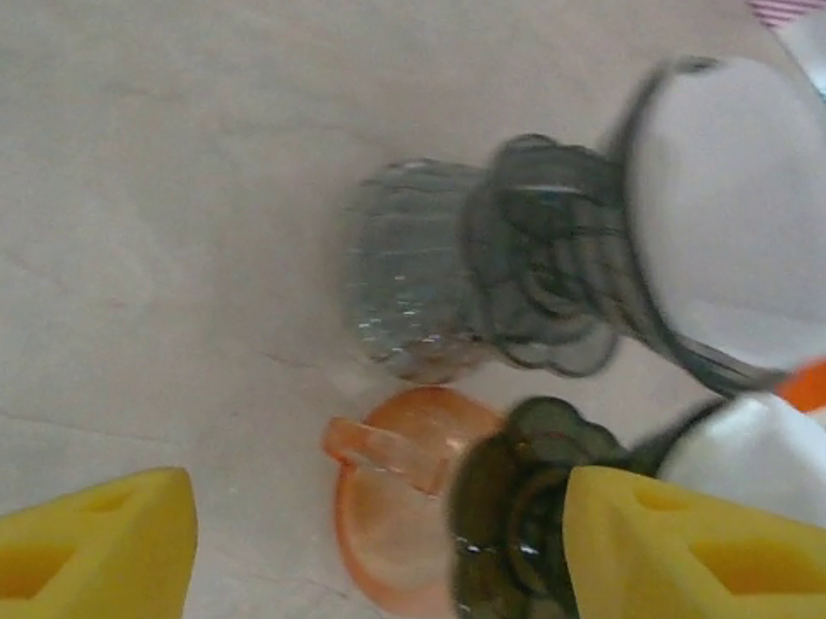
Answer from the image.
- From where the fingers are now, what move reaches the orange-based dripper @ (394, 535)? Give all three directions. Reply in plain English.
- It needs 9 mm to the right, 191 mm down and 160 mm forward.
